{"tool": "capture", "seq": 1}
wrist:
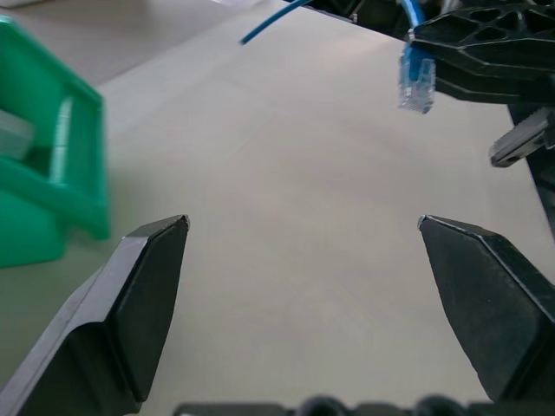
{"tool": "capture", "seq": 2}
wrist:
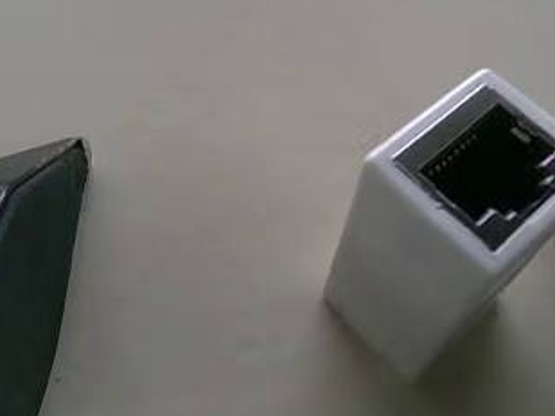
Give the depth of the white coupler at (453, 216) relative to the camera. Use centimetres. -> 7.5
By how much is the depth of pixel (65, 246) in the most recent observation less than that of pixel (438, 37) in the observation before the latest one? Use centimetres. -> 3.4
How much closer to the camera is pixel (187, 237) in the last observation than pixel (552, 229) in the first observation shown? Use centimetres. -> 17.2
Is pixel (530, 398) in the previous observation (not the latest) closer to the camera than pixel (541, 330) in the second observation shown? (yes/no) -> yes
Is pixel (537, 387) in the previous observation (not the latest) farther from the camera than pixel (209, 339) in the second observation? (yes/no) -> no
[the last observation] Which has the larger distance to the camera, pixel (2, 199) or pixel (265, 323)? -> pixel (265, 323)
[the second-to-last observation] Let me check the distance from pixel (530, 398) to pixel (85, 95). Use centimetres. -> 23.5
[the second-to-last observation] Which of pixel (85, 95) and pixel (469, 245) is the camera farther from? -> pixel (85, 95)
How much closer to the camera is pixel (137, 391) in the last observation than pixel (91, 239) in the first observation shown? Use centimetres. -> 8.6
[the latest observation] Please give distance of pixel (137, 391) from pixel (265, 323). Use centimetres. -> 1.9
